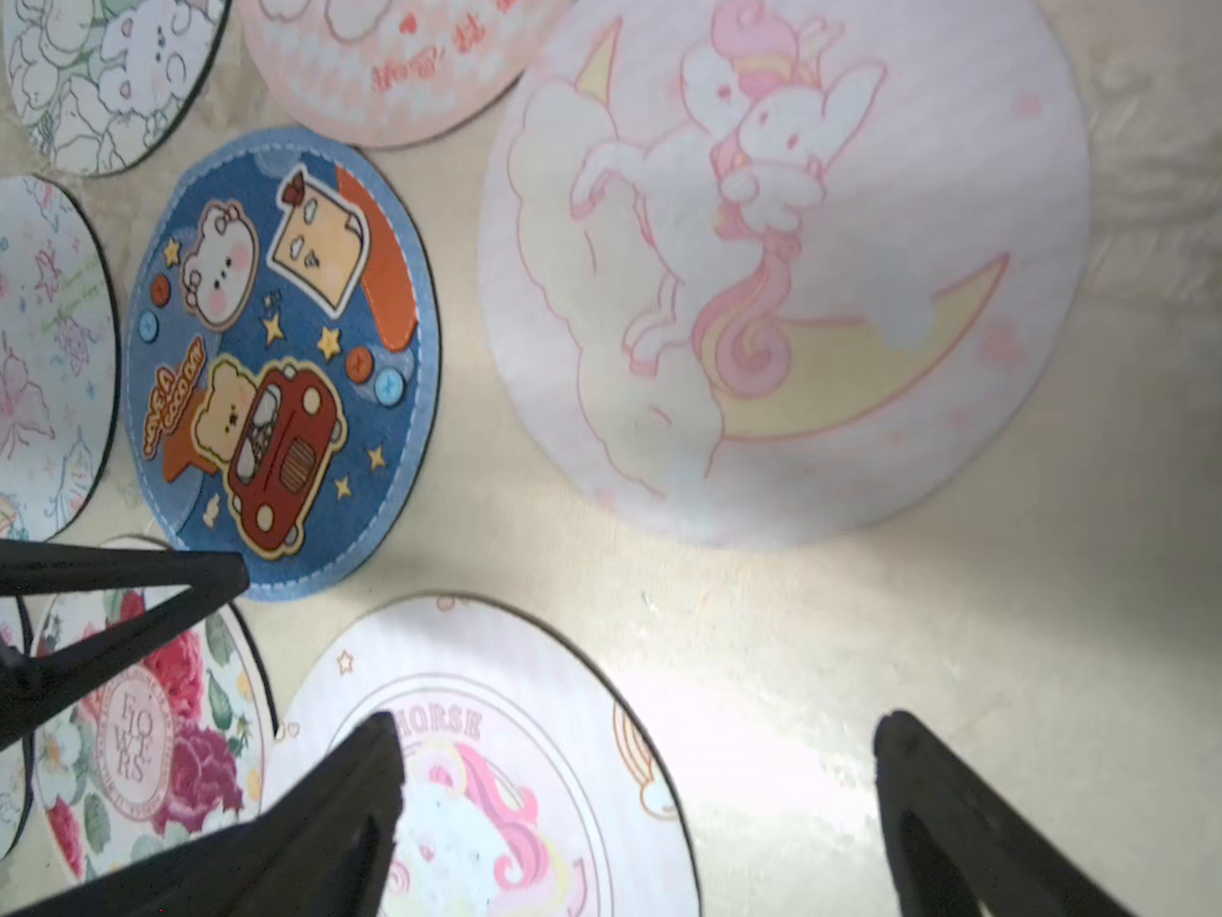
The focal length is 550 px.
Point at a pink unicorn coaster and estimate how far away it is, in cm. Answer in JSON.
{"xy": [786, 206], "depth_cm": 16.2}
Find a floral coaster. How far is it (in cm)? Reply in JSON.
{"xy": [151, 760], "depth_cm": 25.5}
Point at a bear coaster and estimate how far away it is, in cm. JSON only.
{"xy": [280, 391], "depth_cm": 22.8}
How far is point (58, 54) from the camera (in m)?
0.278
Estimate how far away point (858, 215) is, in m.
0.155
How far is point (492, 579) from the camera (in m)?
0.196
